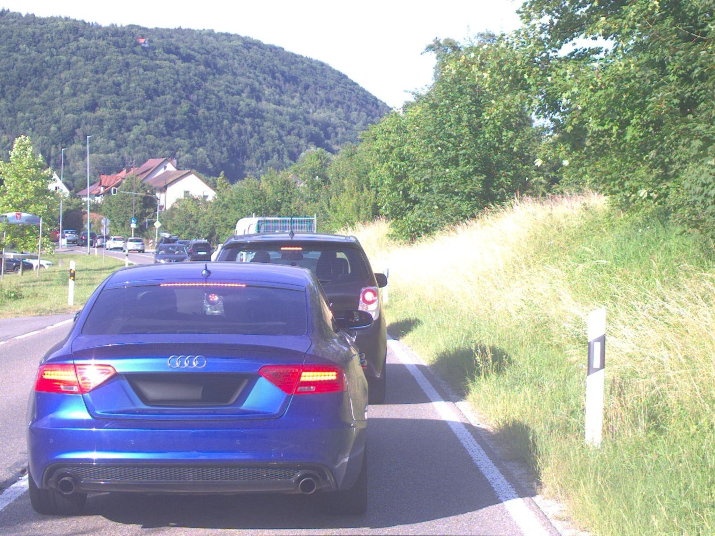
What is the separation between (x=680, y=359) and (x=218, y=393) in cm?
660

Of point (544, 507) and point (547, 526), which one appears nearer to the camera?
point (547, 526)

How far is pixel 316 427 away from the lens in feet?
24.7

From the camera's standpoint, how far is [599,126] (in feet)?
90.7

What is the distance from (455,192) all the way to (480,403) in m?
44.5

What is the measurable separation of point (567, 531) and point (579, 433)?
11.8ft

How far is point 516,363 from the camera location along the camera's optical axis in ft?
53.7

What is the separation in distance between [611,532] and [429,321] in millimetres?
19284

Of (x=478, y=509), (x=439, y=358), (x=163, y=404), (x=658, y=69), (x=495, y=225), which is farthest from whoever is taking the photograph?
(x=495, y=225)

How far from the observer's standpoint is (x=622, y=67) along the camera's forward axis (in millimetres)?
28271

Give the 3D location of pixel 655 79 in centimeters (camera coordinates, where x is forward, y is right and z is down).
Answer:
(2491, 485, -305)

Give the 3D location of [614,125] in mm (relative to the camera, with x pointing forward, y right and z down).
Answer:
(25562, 4297, -2369)

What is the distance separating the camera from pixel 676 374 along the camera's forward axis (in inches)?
542

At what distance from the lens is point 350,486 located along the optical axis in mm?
7708

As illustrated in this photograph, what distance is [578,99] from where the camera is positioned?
24.3 metres

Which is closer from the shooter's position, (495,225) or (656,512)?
(656,512)

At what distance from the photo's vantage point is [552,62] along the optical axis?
92.6 feet

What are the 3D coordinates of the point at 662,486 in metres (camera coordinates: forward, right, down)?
(8.63, 1.72, 1.22)

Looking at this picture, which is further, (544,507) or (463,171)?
(463,171)

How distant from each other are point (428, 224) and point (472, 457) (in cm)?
5491

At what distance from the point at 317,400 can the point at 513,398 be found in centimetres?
599

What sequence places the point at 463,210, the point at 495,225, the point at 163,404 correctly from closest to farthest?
1. the point at 163,404
2. the point at 495,225
3. the point at 463,210

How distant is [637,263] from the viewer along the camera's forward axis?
84.0 feet
